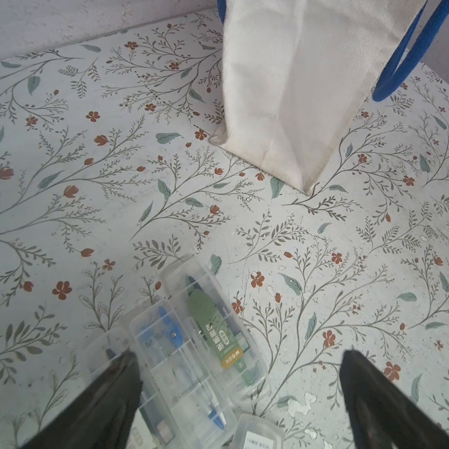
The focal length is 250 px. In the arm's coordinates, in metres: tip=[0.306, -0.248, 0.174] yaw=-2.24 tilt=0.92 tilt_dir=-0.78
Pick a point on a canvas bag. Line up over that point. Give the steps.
Canvas bag: at (307, 52)
Spot straight below the gripper: (224, 356)
Error right in the image ≈ 0.052 m
Error up in the image ≈ 0.217 m
Image right, in the arm's axes = (cos(yaw), sin(yaw)) = (cos(-2.24), sin(-2.24)) = (-0.620, -0.784)
Image up, in the arm's axes = (-sin(yaw), cos(yaw)) = (0.784, -0.620)
Move = error right × image right + error up × image up = 0.052 × (-0.620, -0.784) + 0.217 × (0.784, -0.620) = (0.138, -0.175) m
New position = tip + move = (0.306, -0.248) + (0.138, -0.175) = (0.444, -0.423) m
Distance to move = √(0.138² + (-0.175)²) = 0.223 m
Already lined up (within 0.02 m)? 0.223 ≥ 0.02, so no
